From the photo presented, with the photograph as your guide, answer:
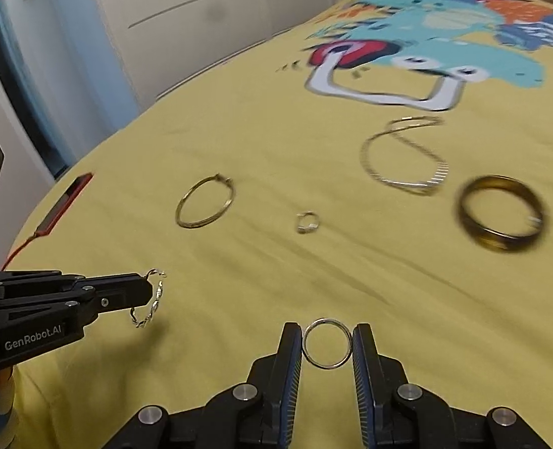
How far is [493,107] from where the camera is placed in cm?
29.4

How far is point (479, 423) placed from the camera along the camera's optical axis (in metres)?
0.06

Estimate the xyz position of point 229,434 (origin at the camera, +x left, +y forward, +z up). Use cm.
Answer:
(1.3, 5.9, -4.7)

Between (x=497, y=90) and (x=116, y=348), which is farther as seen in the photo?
(x=497, y=90)

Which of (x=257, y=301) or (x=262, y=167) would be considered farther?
(x=262, y=167)

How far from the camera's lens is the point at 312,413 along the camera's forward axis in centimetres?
15.1

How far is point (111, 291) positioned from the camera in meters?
0.17

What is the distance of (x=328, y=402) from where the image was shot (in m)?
0.15

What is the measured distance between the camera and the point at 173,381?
19.3cm

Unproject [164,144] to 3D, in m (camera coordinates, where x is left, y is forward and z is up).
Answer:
(0.186, 0.481, 0.133)

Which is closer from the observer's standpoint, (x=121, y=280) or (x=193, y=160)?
(x=121, y=280)

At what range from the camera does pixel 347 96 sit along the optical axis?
1.285 ft

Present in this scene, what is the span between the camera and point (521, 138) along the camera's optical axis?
0.799 feet

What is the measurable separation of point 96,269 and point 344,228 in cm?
27.2

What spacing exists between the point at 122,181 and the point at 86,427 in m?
0.36

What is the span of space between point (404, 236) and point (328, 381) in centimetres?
11.6

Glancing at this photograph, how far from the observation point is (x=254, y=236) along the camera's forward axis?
0.26 metres

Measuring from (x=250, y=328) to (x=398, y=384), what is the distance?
0.14 m

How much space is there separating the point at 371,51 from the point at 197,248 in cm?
48.6

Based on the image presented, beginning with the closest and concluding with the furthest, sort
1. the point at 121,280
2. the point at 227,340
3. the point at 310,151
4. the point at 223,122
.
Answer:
the point at 121,280, the point at 227,340, the point at 310,151, the point at 223,122

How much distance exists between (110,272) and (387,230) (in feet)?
0.89

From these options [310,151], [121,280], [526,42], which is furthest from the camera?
[526,42]

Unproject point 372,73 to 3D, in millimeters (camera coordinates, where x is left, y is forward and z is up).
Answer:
(-141, 431, 239)
